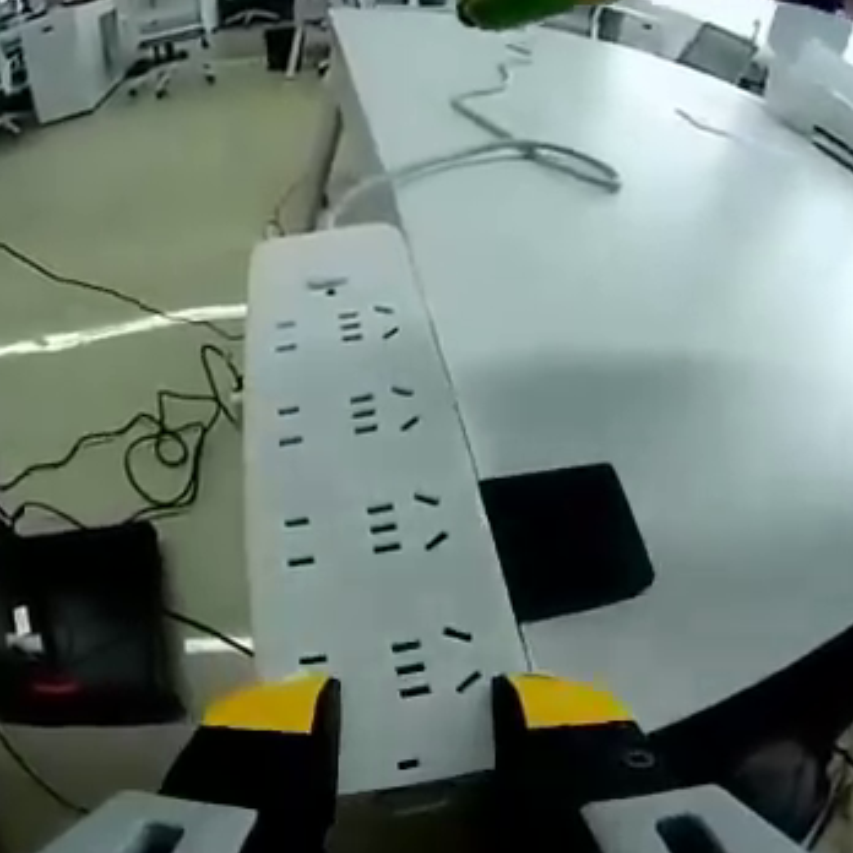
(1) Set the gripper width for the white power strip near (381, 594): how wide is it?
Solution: 71 mm.
